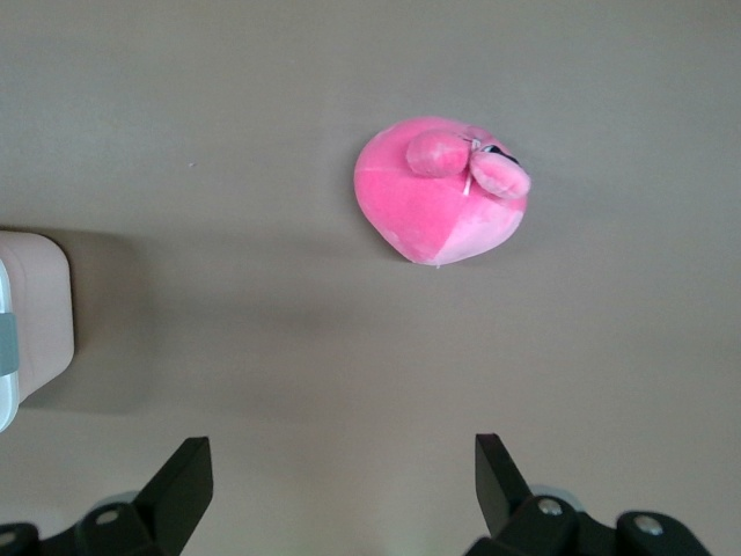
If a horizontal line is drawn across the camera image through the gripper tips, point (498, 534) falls below it.
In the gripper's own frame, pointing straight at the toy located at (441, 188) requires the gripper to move up.
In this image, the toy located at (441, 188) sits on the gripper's right.
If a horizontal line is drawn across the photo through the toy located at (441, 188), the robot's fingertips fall below it.
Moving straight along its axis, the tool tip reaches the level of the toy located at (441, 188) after 26.4 cm.
